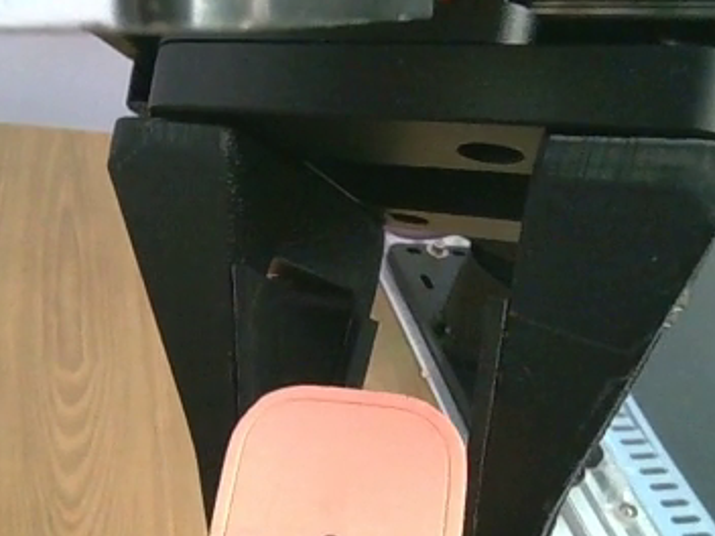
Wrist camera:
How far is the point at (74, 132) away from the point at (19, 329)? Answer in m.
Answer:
Approximately 0.227 m
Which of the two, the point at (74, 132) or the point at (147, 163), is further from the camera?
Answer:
The point at (74, 132)
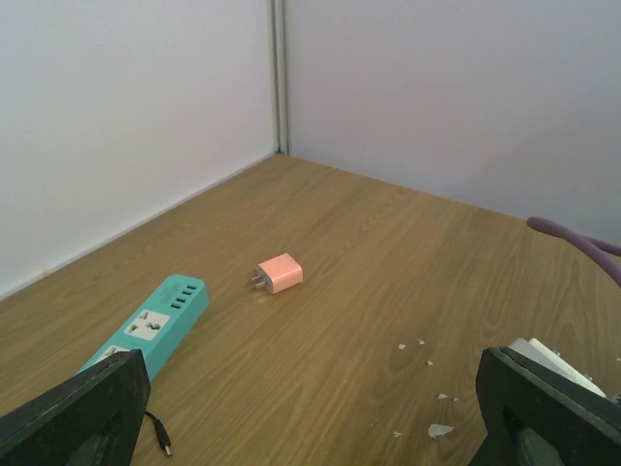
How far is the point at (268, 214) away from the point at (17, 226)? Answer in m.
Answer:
Approximately 0.337 m
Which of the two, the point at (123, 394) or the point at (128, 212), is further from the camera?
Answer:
The point at (128, 212)
